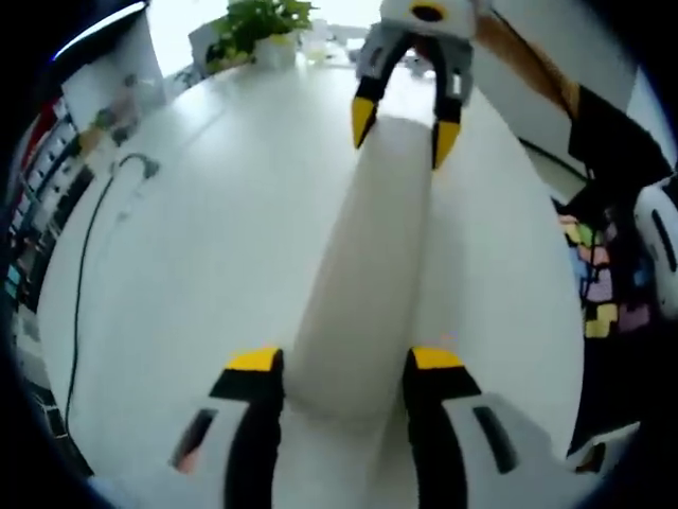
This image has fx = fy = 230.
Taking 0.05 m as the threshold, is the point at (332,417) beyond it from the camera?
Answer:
yes
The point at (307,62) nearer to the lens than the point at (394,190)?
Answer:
no
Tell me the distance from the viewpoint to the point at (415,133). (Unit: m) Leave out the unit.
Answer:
0.165
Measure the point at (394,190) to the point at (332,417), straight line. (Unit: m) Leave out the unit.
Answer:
0.126
